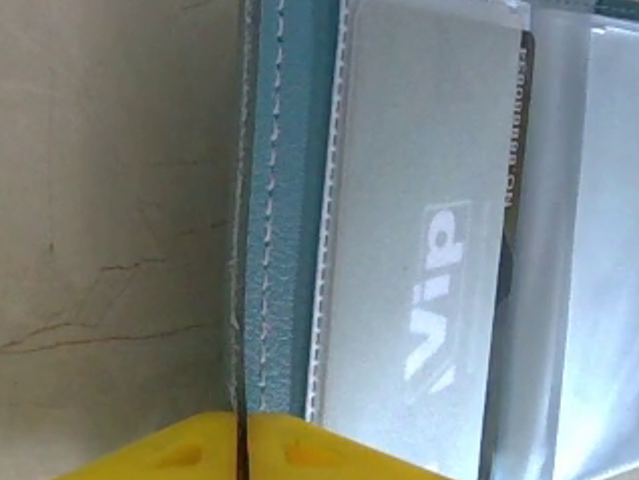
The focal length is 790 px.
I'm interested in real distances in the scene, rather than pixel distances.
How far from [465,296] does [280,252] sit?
4.3 centimetres

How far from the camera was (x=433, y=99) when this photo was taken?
11.5 cm

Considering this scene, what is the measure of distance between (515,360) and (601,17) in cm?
6.6

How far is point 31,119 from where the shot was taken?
0.305 ft

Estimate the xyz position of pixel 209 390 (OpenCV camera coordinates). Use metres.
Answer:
(-0.016, 0.022, 0.118)

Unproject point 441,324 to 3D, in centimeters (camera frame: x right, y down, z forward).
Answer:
(1.8, 1.3, 12.6)

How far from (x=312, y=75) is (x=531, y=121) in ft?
0.179

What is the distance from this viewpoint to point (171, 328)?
0.112 meters

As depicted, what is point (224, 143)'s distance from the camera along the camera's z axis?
0.368 feet

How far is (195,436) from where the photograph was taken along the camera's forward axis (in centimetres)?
8.4

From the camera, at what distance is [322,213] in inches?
4.04

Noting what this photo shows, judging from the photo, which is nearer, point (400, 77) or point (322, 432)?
point (322, 432)

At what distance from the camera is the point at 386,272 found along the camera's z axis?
114 mm

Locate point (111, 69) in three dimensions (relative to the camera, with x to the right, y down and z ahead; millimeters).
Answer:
(-27, -22, 99)

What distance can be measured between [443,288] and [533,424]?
44 millimetres

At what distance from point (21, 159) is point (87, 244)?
0.014 meters

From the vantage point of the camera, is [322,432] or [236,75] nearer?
[322,432]

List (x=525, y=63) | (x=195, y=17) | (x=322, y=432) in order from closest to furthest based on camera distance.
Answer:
(x=322, y=432), (x=195, y=17), (x=525, y=63)

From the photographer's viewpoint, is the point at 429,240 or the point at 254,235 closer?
the point at 254,235

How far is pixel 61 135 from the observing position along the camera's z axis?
96mm

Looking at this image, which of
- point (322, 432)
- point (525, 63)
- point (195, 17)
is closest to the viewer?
point (322, 432)

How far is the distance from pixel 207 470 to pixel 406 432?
5.3 centimetres

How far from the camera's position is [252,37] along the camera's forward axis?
0.306 ft
